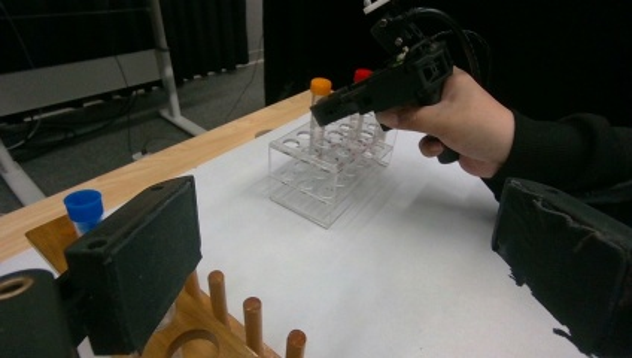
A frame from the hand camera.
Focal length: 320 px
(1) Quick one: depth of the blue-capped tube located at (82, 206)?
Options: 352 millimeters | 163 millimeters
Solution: 163 millimeters
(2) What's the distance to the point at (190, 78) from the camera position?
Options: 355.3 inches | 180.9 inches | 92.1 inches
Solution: 92.1 inches
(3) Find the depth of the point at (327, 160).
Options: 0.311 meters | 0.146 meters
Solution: 0.311 meters
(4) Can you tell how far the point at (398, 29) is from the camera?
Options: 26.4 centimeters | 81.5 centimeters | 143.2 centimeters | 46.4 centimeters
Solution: 26.4 centimeters
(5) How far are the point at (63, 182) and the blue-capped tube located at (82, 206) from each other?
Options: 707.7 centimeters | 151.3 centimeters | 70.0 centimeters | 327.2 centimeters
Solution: 151.3 centimeters
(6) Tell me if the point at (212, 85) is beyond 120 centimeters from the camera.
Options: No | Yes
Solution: Yes
